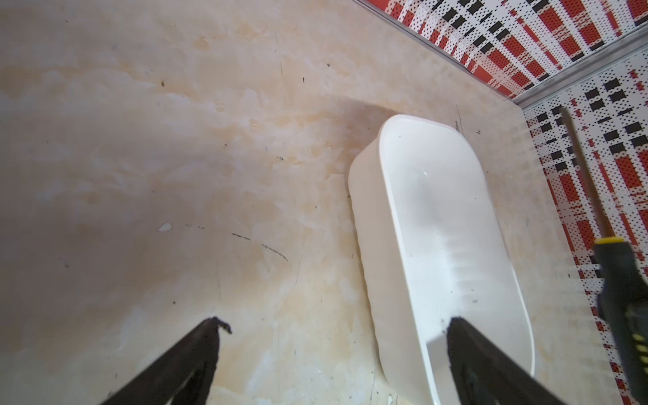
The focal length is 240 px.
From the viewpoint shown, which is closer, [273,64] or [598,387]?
[273,64]

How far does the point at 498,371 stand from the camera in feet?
0.217

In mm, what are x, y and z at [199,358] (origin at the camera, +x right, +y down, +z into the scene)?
(-43, 50, 85)

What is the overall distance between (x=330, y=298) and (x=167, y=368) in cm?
14.6

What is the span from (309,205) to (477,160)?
0.671 ft

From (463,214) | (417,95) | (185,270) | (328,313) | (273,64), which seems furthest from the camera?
(417,95)

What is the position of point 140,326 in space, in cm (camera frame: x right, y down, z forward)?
(-10.6, 6.7, 14.3)

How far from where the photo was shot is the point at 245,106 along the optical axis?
0.217 metres

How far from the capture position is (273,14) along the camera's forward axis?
268mm

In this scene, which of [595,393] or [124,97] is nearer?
[124,97]

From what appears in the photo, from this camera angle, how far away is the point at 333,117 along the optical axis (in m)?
0.267

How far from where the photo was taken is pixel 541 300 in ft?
1.299

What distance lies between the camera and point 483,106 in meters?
0.509

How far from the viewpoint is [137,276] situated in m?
0.149

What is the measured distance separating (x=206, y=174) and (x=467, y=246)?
11.09 inches

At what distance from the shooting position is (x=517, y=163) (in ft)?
1.687

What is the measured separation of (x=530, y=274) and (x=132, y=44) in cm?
59.2

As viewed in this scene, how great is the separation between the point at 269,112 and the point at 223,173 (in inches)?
2.94

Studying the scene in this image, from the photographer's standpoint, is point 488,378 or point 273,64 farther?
point 273,64

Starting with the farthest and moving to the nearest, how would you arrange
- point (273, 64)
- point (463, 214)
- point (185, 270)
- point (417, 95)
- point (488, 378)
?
point (417, 95)
point (463, 214)
point (273, 64)
point (185, 270)
point (488, 378)

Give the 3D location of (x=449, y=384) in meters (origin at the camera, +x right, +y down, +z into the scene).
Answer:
(0.111, 0.150, 0.213)

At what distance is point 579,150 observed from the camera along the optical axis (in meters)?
0.582

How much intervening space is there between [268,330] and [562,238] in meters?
0.676
